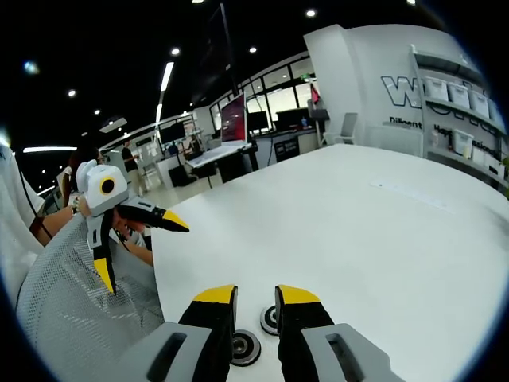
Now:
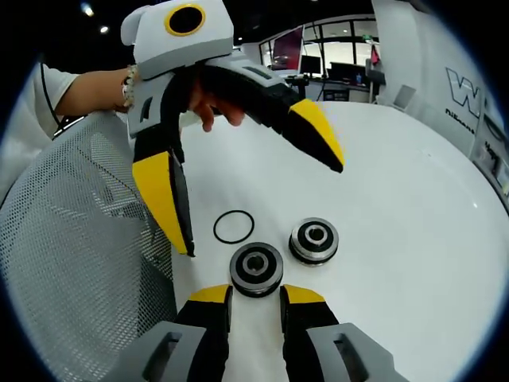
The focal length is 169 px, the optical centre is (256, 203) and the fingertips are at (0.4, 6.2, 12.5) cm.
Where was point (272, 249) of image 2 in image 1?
[248, 333]
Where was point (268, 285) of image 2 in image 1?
[251, 357]
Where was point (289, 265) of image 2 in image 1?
[265, 339]
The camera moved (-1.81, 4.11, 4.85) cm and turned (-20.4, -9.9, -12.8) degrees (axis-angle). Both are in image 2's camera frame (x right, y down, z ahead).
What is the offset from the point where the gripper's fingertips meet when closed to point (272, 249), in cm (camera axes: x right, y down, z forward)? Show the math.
Same point in image 1: (248, 333)
Lens distortion: too large to triangulate
Depth: about 13.1 cm
Right of the camera = (x - centre x) * depth / focal length = (272 - 256) * 13.1 / 169 = 1.2 cm
Down from the camera = (y - centre y) * depth / focal length = (249 - 203) * 13.1 / 169 = 3.6 cm
From the fingertips = (right, down, depth) - fingertips = (1.2, 3.6, 13.1) - (0.4, 6.2, 12.5) = (0.8, -2.6, 0.6) cm
If I closed now, would that point be between the fingertips? no
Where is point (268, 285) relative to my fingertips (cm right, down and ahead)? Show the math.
Same point in image 1: (251, 357)
Lens distortion: too large to triangulate
Depth: about 11.1 cm
Right of the camera: about 0.9 cm
Down from the camera: about 5.9 cm
From the fingertips = (right, down, depth) - fingertips = (0.9, 5.9, 11.1) - (0.4, 6.2, 12.5) = (0.5, -0.3, -1.4) cm
If I closed now, would that point be between the fingertips? yes
